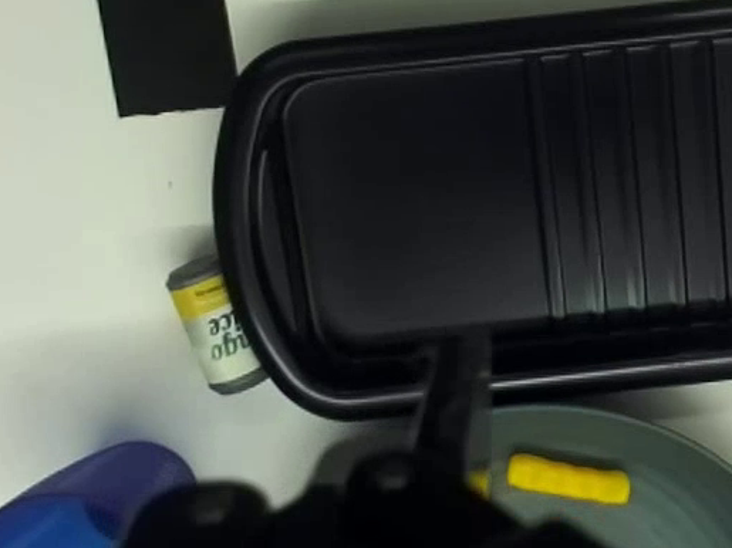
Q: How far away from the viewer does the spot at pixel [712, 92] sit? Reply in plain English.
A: The depth at the spot at pixel [712, 92] is 41.4 centimeters.
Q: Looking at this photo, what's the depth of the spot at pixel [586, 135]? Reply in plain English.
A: The spot at pixel [586, 135] sits 42.6 centimeters from the camera.
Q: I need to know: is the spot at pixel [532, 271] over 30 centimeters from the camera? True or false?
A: True.
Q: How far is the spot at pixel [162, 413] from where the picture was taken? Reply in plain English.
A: The spot at pixel [162, 413] has a depth from the camera of 48.6 centimeters.
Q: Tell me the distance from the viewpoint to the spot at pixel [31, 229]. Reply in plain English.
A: The distance between the lens and the spot at pixel [31, 229] is 47.6 centimeters.
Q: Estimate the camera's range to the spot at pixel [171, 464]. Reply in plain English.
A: The spot at pixel [171, 464] has a depth from the camera of 47.3 centimeters.
